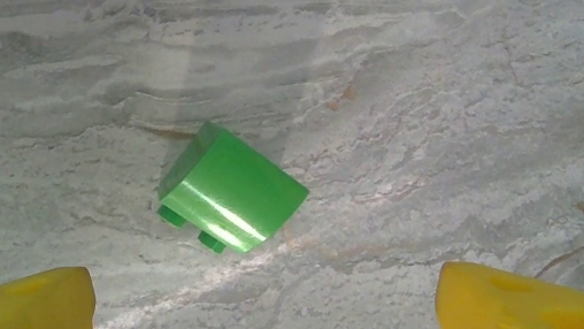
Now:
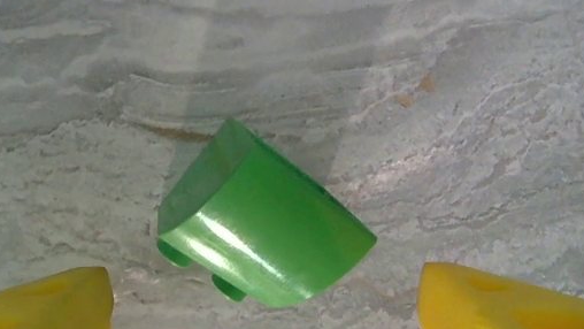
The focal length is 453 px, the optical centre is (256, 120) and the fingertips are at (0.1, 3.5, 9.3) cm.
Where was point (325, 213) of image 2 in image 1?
[274, 176]
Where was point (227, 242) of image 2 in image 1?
[205, 201]
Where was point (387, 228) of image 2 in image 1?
[328, 201]
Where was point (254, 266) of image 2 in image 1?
[226, 218]
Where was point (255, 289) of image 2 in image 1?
[228, 236]
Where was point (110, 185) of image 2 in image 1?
[122, 172]
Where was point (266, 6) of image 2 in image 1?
[229, 42]
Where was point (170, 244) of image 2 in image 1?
[167, 207]
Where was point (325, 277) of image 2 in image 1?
[276, 221]
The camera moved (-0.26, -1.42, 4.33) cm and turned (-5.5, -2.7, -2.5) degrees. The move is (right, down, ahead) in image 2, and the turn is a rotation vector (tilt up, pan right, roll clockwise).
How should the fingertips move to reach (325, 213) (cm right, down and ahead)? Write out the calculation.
In image 1: (274, 176)
Lens distortion: small
With the camera's turn undone = (274, 176) rotated by (5.5, 2.7, 2.5) degrees = (294, 134)
Disparity in y = 134 - 213 = -79 px
Pixels from centre = 134 - 120 = 14 px
Depth = (focal length * move down - pixels from centre * move ahead) / disparity = (453 * (-1.42) - 14 * 4.33) / (-79) = (-643.26 - 60.62) / (-79) = -703.88 / (-79) = 8.9 cm
Right of the camera = (x - centre x) * depth / focal length = (325 - 256) * 8.9 / 453 = 1.4 cm
Down from the camera = (y - centre y) * depth / focal length = (213 - 120) * 8.9 / 453 = 1.8 cm
From the fingertips = (right, down, depth) - fingertips = (1.4, 1.8, 8.9) - (0.1, 3.5, 9.3) = (1.3, -1.7, -0.4) cm
Between the fingers? maybe
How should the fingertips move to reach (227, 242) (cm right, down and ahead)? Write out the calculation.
In image 1: (205, 201)
Lens distortion: small
With the camera's turn undone = (205, 201) rotated by (5.5, 2.7, 2.5) degrees = (225, 155)
Disparity in y = 155 - 242 = -87 px
Pixels from centre = 155 - 120 = 35 px
Depth = (focal length * move down - pixels from centre * move ahead) / disparity = (453 * (-1.42) - 35 * 4.33) / (-87) = (-643.26 - 151.55) / (-87) = -794.81 / (-87) = 9.1 cm
Right of the camera = (x - centre x) * depth / focal length = (227 - 256) * 9.1 / 453 = -0.6 cm
Down from the camera = (y - centre y) * depth / focal length = (242 - 120) * 9.1 / 453 = 2.5 cm
From the fingertips = (right, down, depth) - fingertips = (-0.6, 2.5, 9.1) - (0.1, 3.5, 9.3) = (-0.7, -1.0, -0.2) cm
Between the fingers? maybe
